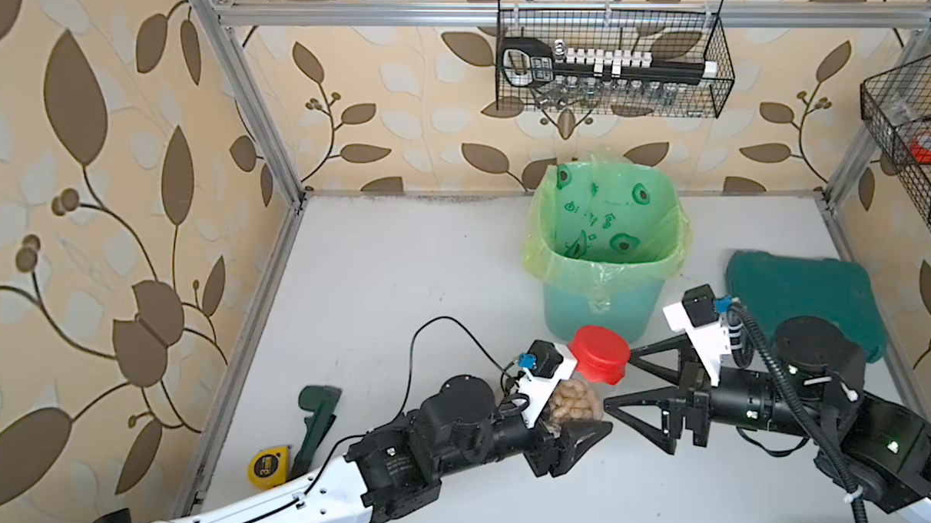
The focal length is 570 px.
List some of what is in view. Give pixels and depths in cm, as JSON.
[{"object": "red object in basket", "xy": [926, 148], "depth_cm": 81.7}, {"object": "yellow tape measure", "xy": [268, 466], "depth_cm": 84.2}]
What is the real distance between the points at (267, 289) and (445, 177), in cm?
42.7
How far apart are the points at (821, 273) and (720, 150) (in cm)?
31.3
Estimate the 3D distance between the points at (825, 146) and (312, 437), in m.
1.11
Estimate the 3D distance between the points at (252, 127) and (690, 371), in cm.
95.4
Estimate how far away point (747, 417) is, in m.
0.54
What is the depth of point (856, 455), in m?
0.48
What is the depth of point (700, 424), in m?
0.54
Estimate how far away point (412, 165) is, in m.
1.21
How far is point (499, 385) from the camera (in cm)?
61.7
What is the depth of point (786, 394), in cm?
43.3
